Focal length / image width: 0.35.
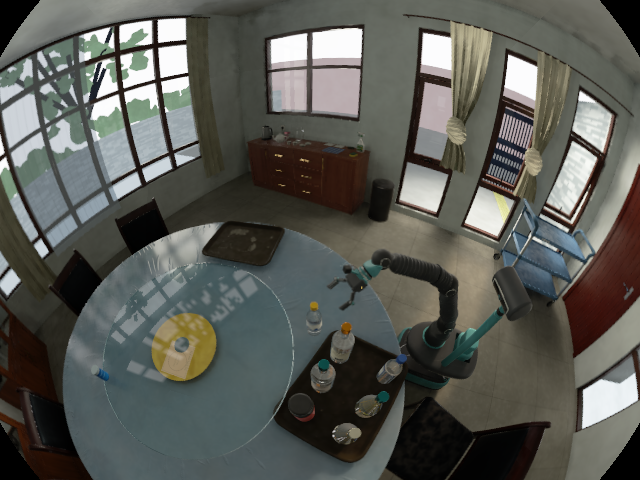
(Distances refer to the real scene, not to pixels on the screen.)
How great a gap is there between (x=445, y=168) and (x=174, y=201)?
396.7 cm

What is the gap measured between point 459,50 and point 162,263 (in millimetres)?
3373

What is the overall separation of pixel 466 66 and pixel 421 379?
2.986 meters

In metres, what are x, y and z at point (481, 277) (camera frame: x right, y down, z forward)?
(1.927, 0.447, 2.139)

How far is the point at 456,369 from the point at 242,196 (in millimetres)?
3571

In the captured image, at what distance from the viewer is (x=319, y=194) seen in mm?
3109

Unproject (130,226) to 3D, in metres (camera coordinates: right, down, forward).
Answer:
(-1.676, -0.119, 1.460)

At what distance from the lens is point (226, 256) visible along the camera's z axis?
130.6 cm

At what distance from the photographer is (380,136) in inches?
103.92

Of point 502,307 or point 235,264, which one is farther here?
point 235,264

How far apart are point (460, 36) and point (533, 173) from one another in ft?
5.674

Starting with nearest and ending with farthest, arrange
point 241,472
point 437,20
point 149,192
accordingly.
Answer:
point 241,472
point 437,20
point 149,192

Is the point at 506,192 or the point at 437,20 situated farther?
the point at 506,192

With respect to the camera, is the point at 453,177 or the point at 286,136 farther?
the point at 286,136

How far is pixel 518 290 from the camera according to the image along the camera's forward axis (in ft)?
1.858

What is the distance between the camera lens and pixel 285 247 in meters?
1.386

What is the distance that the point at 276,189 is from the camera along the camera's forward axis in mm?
3550

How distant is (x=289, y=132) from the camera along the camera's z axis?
3199 millimetres

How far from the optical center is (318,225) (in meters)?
2.857

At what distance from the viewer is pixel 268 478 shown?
439 mm

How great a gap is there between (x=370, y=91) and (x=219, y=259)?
8.510 ft

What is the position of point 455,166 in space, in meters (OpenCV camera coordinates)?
(1.645, -0.892, 2.249)

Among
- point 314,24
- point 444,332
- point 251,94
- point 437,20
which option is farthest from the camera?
point 251,94
